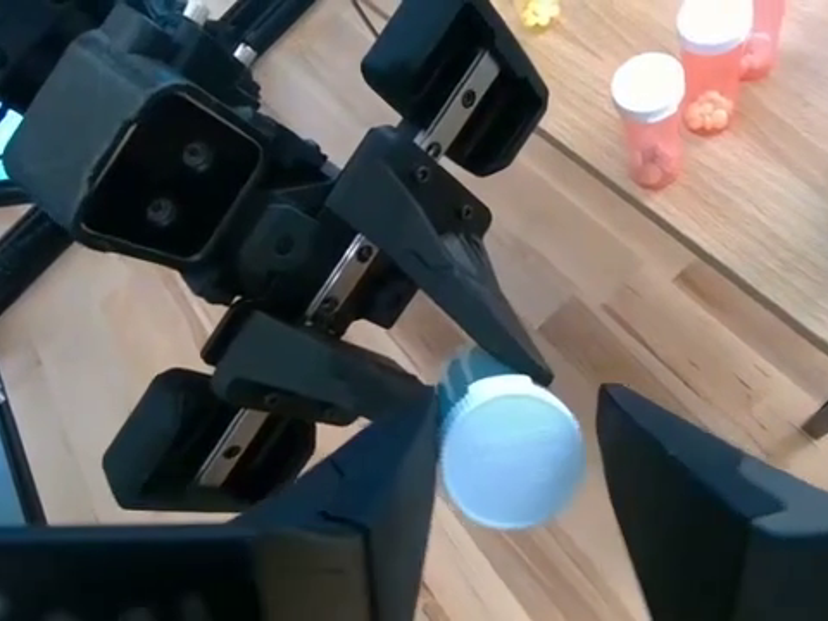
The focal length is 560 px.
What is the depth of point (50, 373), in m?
0.572
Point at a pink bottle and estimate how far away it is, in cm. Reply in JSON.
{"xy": [647, 80], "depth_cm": 20.7}
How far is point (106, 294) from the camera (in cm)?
58.2
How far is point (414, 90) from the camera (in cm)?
17.7
